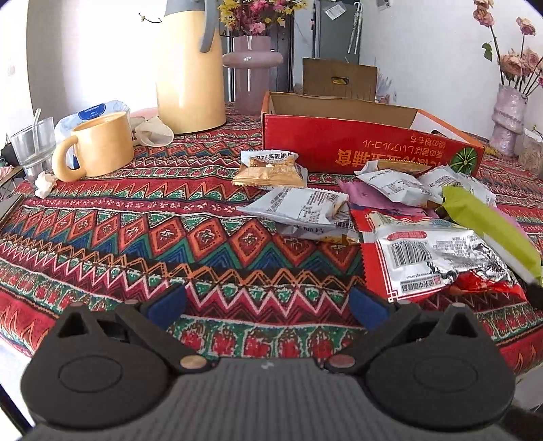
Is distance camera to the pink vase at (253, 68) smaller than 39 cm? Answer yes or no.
No
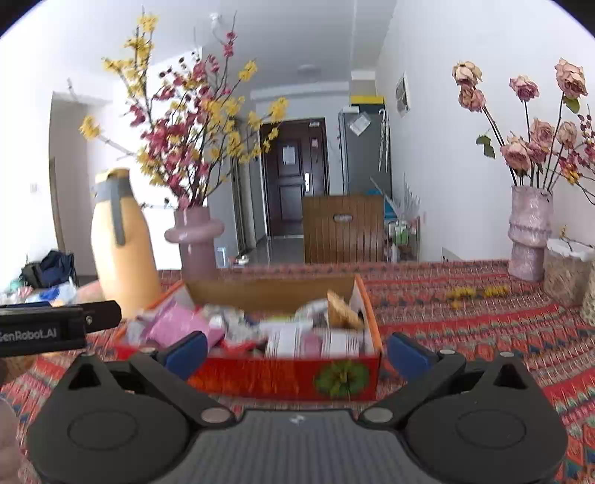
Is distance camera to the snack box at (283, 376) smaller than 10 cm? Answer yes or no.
No
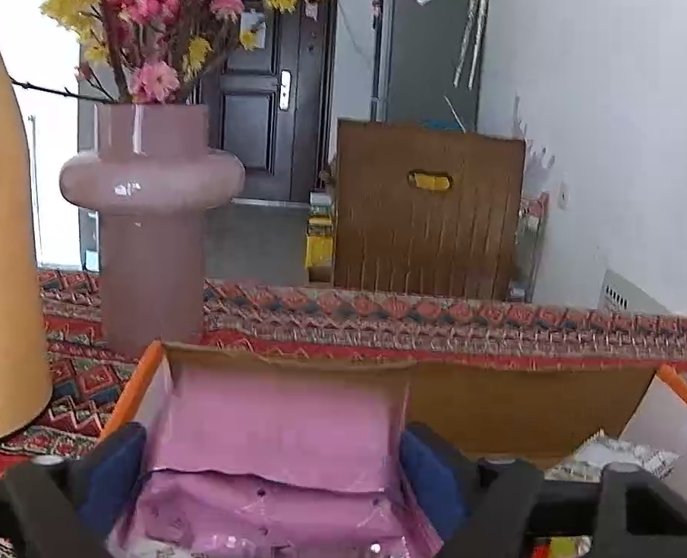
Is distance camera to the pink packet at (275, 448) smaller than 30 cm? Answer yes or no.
Yes
